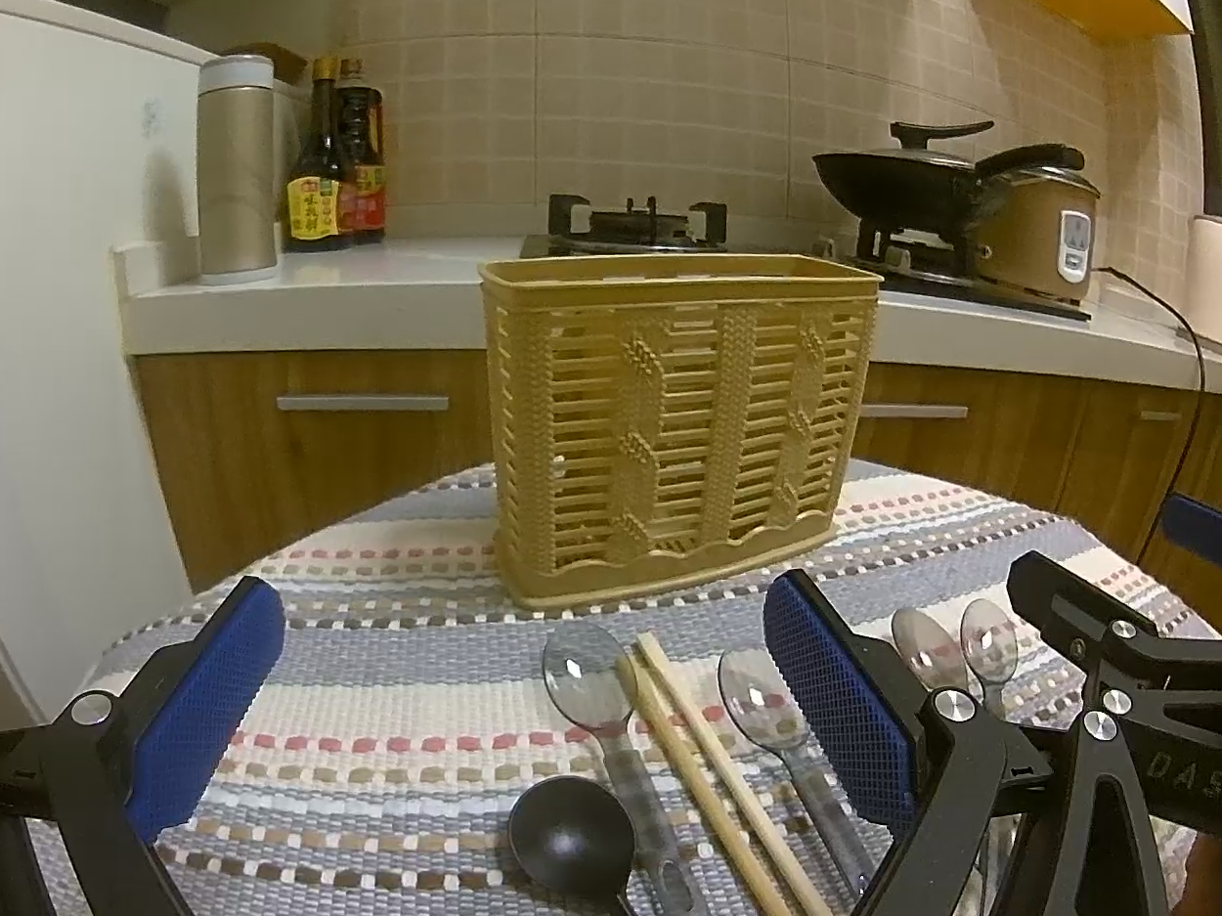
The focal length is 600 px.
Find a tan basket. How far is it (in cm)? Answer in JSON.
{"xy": [675, 429], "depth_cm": 24.4}
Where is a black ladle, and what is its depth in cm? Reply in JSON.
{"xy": [570, 826], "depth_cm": 14.7}
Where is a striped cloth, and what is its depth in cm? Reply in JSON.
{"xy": [349, 742], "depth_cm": 19.3}
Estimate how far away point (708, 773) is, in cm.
17.5
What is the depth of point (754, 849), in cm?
14.4
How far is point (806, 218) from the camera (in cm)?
95.9
